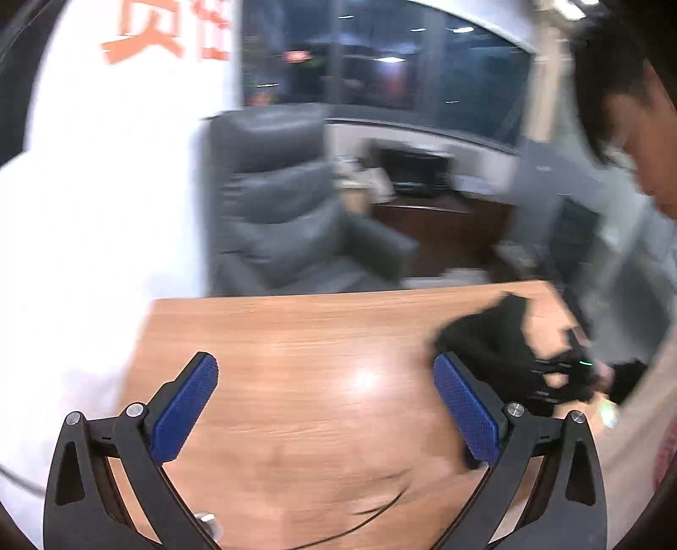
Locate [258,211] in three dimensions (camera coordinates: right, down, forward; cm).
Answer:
(-29.8, -29.4, 103.8)

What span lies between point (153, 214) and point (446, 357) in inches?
33.50

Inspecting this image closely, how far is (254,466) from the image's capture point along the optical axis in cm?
40.8

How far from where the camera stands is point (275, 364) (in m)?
0.593

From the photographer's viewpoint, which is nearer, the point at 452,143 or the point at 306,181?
the point at 306,181

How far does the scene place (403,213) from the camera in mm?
1489

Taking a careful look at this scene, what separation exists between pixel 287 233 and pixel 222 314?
535 millimetres

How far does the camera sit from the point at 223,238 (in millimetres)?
1050

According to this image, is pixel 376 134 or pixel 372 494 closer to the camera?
pixel 372 494

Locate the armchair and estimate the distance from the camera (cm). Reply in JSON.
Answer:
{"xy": [279, 203], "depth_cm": 105.9}

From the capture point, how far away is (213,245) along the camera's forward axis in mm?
1145

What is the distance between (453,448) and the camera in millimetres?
431

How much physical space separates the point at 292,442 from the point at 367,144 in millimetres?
1783

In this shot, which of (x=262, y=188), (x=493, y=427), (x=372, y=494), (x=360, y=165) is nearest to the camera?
(x=493, y=427)

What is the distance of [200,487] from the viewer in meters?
0.353

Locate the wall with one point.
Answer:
(106, 169)

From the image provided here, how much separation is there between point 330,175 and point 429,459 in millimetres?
1152

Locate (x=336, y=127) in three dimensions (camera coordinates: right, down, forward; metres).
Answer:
(0.046, -1.043, 1.549)

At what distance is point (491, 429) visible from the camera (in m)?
0.062
